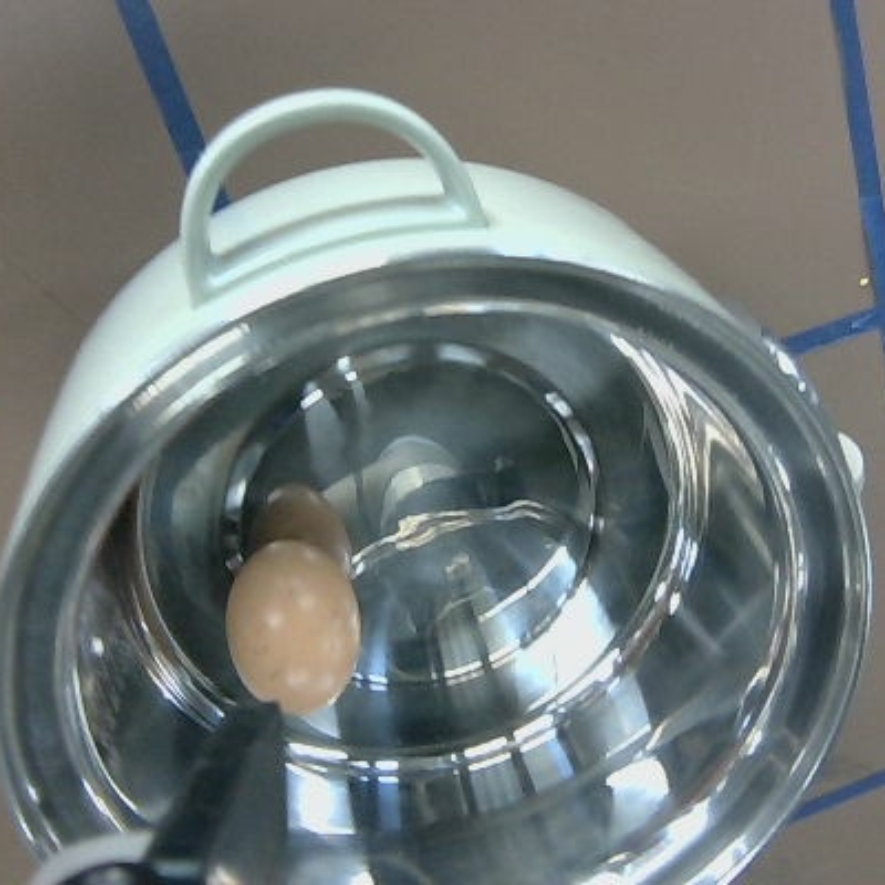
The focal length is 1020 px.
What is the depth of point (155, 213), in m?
0.34
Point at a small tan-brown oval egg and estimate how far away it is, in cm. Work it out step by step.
Pixel: (290, 618)
Edges: (293, 540), (293, 711)
Span in pixels = 711 − 540 = 171 px
Physical span ≈ 5.2 cm
Distance from the camera = focal length × physical span / span in pixels = 1020 × 5.2 / 171 = 31.0 cm
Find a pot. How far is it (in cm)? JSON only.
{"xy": [585, 476], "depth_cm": 36.3}
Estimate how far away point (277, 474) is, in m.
0.34
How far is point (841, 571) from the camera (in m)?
0.29
